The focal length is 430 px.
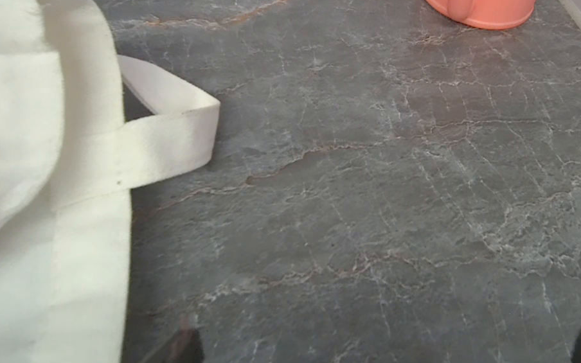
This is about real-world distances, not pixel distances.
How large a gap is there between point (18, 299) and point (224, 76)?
0.131 m

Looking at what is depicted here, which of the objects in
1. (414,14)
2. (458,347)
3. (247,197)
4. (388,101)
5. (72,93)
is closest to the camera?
(458,347)

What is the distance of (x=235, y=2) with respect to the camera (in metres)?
0.298

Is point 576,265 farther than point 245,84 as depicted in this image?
No

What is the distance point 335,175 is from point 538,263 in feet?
0.333

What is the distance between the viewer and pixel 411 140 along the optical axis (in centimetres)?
22.6

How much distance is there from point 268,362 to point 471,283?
86 mm

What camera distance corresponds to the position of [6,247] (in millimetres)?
197

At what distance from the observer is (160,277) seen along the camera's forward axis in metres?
0.192

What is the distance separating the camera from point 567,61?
0.863 feet

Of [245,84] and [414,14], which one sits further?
[414,14]

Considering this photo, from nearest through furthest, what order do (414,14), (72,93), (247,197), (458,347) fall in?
(458,347) → (72,93) → (247,197) → (414,14)

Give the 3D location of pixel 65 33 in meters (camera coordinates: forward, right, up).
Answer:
(0.184, -0.085, 0.055)

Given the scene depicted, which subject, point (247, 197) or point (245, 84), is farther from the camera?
point (245, 84)

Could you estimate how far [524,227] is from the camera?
0.195 meters

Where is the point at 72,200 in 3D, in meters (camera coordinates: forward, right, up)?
(0.194, -0.082, -0.005)

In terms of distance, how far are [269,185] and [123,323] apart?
0.250 ft

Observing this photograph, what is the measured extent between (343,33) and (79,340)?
0.673 ft

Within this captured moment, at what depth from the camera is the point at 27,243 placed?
19.5 centimetres

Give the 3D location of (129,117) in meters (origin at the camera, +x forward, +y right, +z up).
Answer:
(0.228, -0.075, 0.030)

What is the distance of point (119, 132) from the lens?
19.1 centimetres

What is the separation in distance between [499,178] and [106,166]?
180 mm

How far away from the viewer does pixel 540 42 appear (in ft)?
0.903
